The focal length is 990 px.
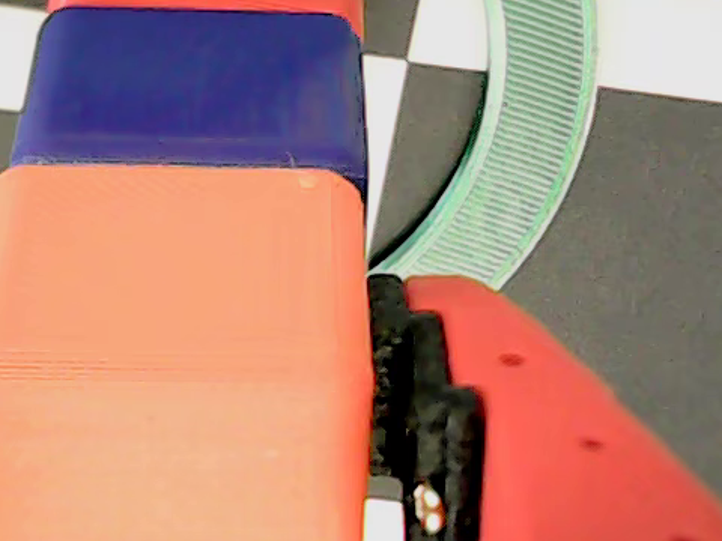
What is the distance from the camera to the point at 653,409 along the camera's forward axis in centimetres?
8.9

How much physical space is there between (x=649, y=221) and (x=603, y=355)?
0.042ft

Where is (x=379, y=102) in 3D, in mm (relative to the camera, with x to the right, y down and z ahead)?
(1, -13, 78)

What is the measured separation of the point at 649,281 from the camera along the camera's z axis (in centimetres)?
8.4

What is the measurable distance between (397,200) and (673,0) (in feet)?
0.088

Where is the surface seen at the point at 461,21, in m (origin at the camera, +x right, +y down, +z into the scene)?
(0.008, -0.019, 0.076)

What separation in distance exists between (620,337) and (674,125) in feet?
0.063

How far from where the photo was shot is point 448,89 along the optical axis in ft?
0.256

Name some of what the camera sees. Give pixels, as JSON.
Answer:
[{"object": "orange cube", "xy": [161, 417]}, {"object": "ring", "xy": [528, 116]}, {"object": "blue cube", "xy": [191, 93]}]

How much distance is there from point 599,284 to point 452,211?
15 mm

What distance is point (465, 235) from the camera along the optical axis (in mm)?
81

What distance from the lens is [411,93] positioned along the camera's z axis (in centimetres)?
7.8

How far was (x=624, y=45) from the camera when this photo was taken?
0.077m

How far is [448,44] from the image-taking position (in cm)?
7.6

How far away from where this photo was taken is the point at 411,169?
0.263 feet
